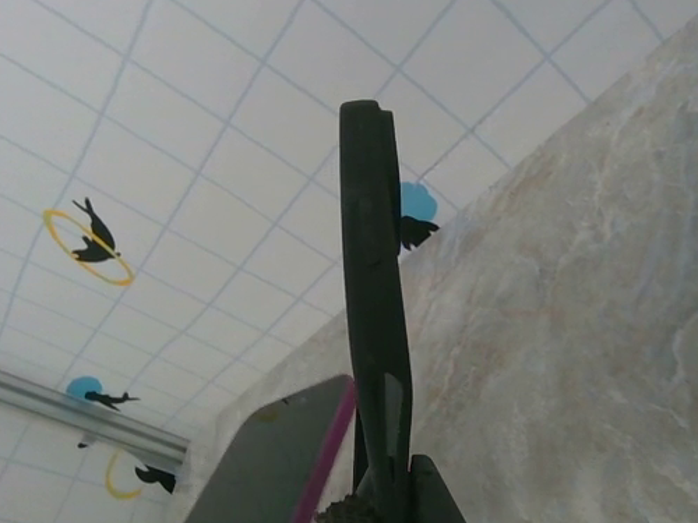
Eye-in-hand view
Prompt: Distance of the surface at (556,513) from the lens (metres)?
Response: 0.235 metres

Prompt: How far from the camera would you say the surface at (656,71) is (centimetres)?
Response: 33.0 centimetres

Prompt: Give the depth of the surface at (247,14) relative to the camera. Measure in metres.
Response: 0.391 metres

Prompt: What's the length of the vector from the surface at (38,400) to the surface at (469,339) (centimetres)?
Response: 67.1 centimetres

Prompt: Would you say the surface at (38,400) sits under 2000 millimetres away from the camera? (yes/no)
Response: Yes

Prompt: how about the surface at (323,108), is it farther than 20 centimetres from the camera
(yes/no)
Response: Yes

